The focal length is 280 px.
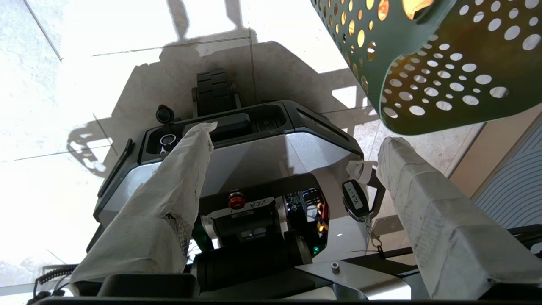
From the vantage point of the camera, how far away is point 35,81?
1.712 feet

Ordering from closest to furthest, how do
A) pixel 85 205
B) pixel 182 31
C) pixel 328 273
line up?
pixel 328 273, pixel 182 31, pixel 85 205

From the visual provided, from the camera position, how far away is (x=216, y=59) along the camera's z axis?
22.19 inches

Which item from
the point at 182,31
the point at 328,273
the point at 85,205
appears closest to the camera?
the point at 328,273

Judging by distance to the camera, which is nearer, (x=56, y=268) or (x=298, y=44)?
(x=298, y=44)

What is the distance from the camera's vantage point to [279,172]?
43.8 centimetres

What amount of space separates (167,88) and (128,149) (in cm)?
23.4

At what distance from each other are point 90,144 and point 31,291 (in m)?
0.73

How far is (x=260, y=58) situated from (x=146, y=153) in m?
0.33

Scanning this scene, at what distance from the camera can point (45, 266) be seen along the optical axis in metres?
0.91

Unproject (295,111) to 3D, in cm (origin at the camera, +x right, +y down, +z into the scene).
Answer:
(3.9, -6.8, 42.4)

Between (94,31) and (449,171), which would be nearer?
(94,31)

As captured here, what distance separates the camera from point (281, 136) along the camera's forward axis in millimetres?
388

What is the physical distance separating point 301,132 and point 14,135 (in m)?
0.63

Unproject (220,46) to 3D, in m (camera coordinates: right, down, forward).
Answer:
(-0.099, -0.216, 0.548)

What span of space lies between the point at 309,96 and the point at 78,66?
1.618 ft

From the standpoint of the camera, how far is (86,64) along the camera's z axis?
0.51 meters

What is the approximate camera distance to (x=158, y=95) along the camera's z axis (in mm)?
588

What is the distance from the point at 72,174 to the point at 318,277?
0.66 metres

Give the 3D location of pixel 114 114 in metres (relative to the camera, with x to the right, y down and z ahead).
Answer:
(-0.343, -0.089, 0.599)

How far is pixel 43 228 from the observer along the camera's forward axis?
78.9 cm

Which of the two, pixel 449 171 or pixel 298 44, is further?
pixel 449 171

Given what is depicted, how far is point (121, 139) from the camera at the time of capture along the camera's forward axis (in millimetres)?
645
